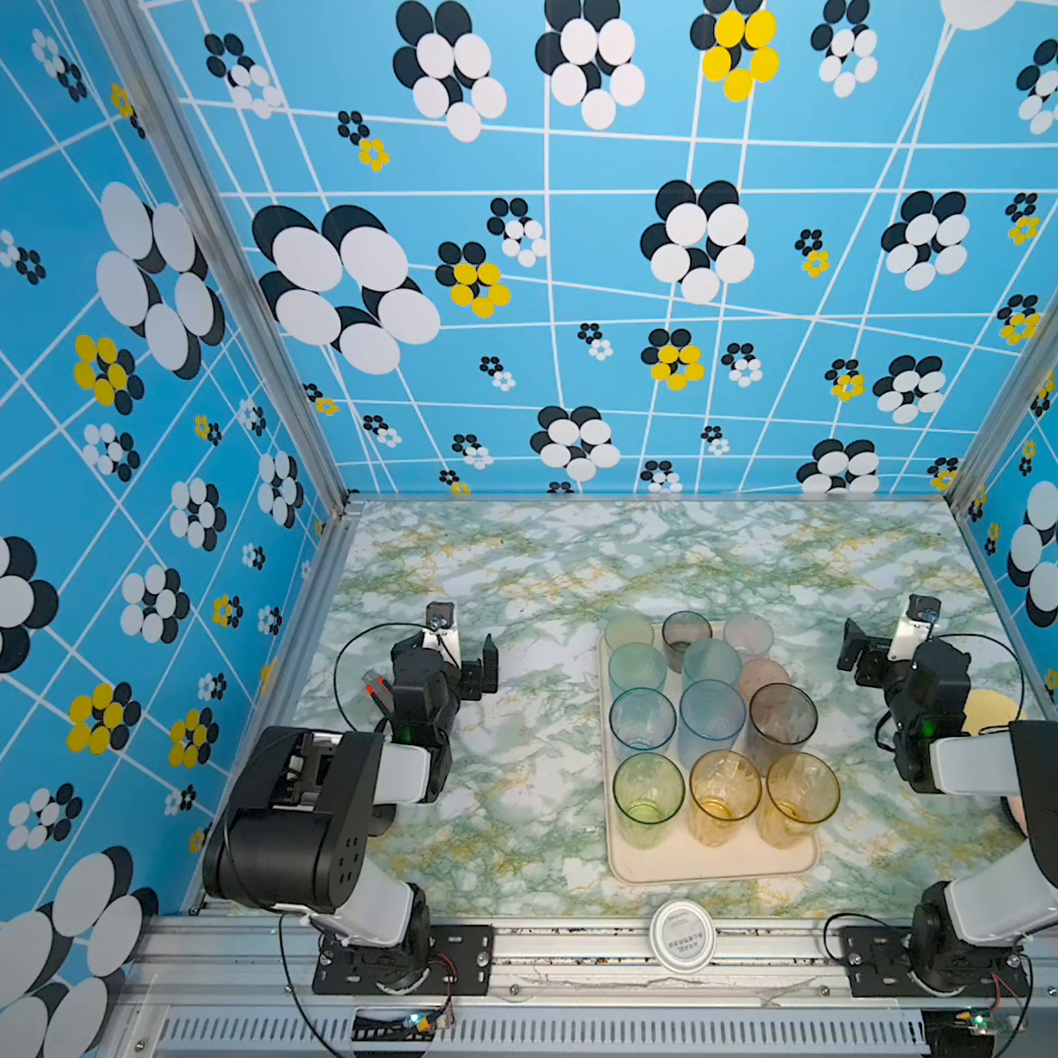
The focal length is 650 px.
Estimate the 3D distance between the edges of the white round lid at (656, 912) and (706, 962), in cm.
7.0
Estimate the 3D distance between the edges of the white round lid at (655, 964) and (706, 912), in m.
0.075
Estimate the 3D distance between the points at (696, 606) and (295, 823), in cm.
72.1
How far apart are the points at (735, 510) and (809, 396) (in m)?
0.241
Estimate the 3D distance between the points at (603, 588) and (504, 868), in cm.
45.7
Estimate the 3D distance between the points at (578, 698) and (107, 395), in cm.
68.7
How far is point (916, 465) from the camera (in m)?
1.207
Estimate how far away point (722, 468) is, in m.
1.222
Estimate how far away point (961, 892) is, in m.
0.642
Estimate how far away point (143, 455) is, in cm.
76.5
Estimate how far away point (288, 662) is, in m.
1.058
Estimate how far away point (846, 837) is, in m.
0.842
